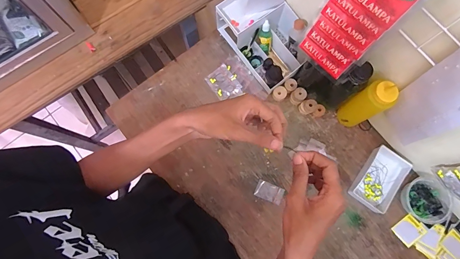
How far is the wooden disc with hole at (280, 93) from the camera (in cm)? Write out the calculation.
Edges: (272, 93), (287, 93)
True size ≈ 3.9 cm
Apparent size = 287 - 272 = 15 px
Focal length ≈ 290 px
Depth = focal length · true size / apparent size = 290 · 3.9 / 15 = 75.4 cm
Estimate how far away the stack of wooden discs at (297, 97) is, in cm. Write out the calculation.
Edges: (290, 102), (305, 89)
True size ≈ 4.8 cm
Apparent size = √((305 - 290)² + (102 - 89)²) = 20 px
Depth = focal length · true size / apparent size = 290 · 4.8 / 20 = 69.6 cm
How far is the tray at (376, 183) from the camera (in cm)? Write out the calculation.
Edges: (397, 154), (364, 205)
True size ≈ 14.6 cm
Apparent size = √((397 - 364)² + (205 - 154)²) = 61 px
Depth = focal length · true size / apparent size = 290 · 14.6 / 61 = 69.4 cm
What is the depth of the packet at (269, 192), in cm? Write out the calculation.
Edges: (256, 186), (283, 198)
True size ≈ 7.0 cm
Apparent size = √((283 - 256)² + (198 - 186)²) = 30 px
Depth = focal length · true size / apparent size = 290 · 7.0 / 30 = 67.7 cm
